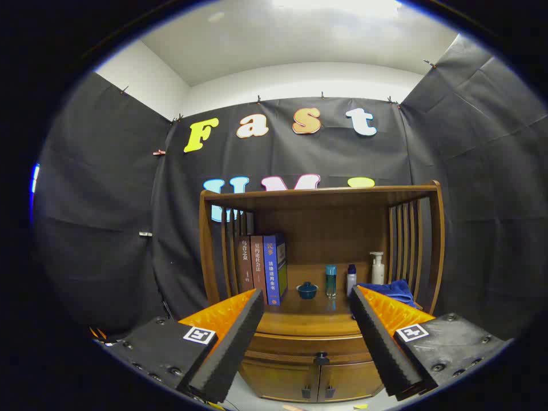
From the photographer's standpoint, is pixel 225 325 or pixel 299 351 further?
pixel 299 351

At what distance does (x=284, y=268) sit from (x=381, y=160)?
2.996 ft

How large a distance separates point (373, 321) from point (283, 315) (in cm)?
47.9

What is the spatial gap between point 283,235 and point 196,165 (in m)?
0.909

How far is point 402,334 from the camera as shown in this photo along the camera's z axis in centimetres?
4.8

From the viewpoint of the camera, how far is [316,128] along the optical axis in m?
1.095

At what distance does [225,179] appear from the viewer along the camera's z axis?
3.764 feet

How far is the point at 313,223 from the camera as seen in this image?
0.701m

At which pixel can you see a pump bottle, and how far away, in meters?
(377, 267), 0.528 meters

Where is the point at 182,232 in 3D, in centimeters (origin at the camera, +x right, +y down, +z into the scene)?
(-62.6, 19.3, 114.4)

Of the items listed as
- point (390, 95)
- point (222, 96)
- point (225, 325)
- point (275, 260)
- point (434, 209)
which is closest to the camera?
point (225, 325)

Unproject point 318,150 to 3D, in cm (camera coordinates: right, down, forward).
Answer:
(26.0, -38.2, 106.4)

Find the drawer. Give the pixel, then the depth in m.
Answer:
[313,344], 0.308 m

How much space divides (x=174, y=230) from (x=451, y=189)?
5.727 ft

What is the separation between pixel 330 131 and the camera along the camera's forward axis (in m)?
1.074

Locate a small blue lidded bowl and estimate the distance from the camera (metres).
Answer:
(307, 290), 0.548 metres

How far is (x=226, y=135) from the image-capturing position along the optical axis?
1.211 meters

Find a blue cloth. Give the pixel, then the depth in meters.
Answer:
(390, 290), 0.396 meters

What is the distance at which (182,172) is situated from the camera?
3.997 feet

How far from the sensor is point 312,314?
0.441 meters

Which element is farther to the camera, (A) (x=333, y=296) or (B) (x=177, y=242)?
(B) (x=177, y=242)

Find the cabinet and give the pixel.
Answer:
[279,379]
